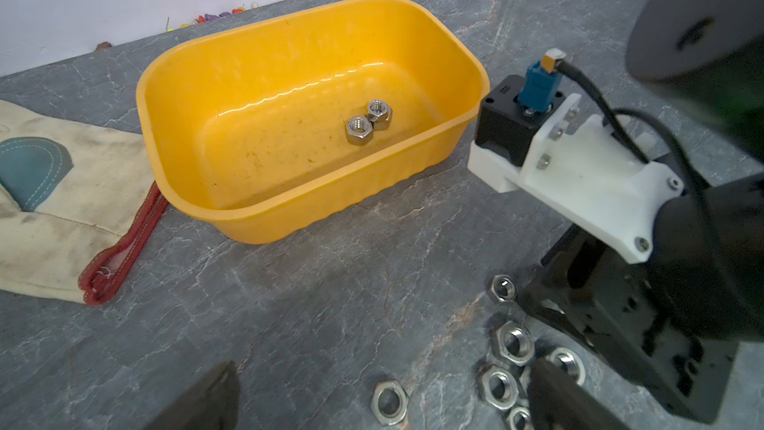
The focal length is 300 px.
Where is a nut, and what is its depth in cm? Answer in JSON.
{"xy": [389, 415], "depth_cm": 18.3}
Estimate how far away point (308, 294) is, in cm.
21.6
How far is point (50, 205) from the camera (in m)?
0.225
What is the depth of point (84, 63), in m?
0.312
